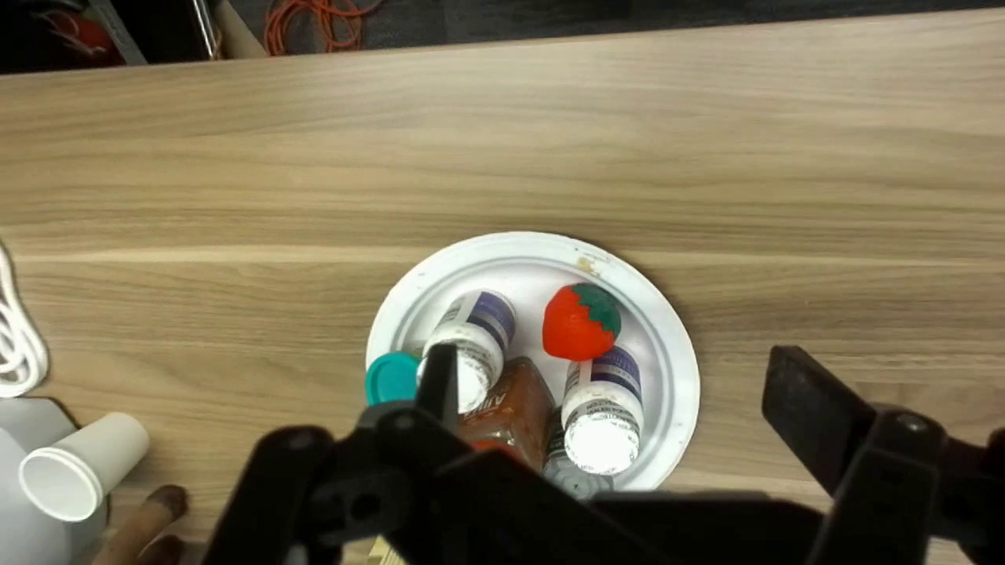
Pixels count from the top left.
Question: Wider than 7 cm? I mean the toy strawberry at 581,330. Yes or no?
Answer: No

